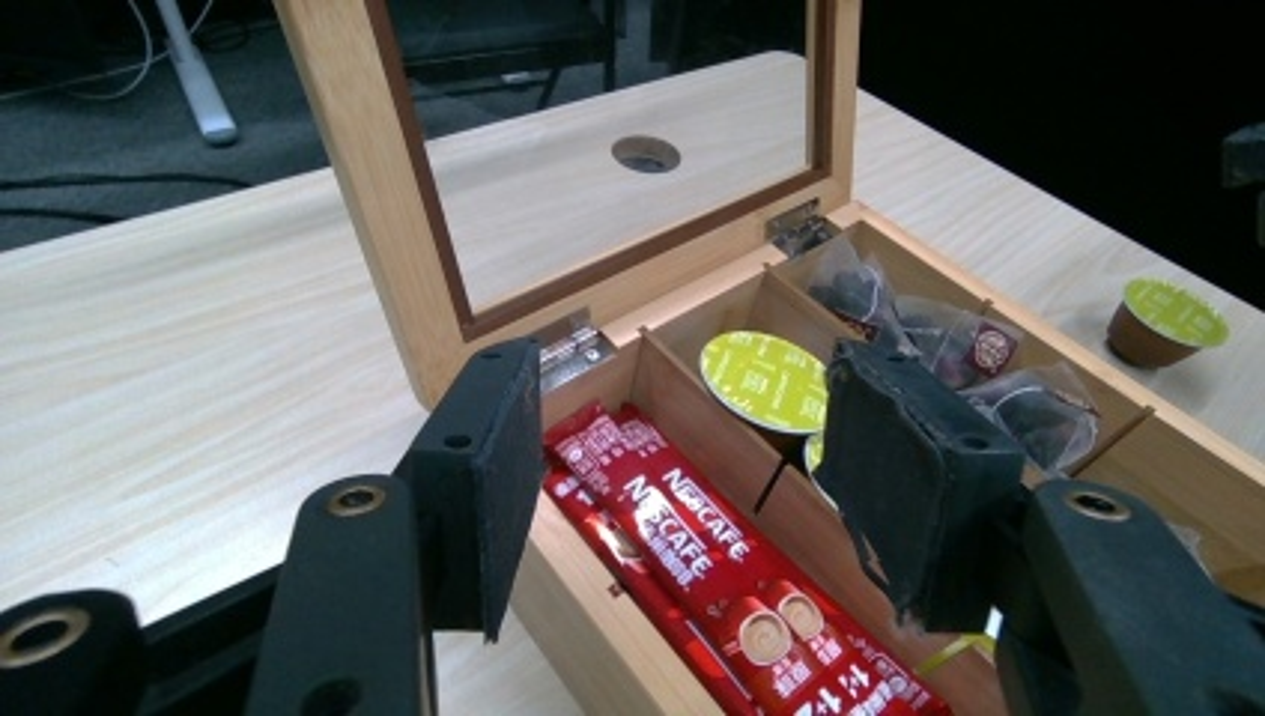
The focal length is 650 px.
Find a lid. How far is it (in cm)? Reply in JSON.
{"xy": [538, 216], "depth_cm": 21.9}
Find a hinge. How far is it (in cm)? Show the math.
Pixel: (577, 347)
Endpoints: (552, 323), (580, 372)
Size in pixels = √((580 - 552)² + (372 - 323)²) = 56 px
Physical size ≈ 2.0 cm
Distance from the camera = focal length · physical size / size in pixels = 650 · 2.0 / 56 = 23.2 cm
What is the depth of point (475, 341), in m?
0.208
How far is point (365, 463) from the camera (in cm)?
27.1
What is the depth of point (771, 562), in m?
0.211
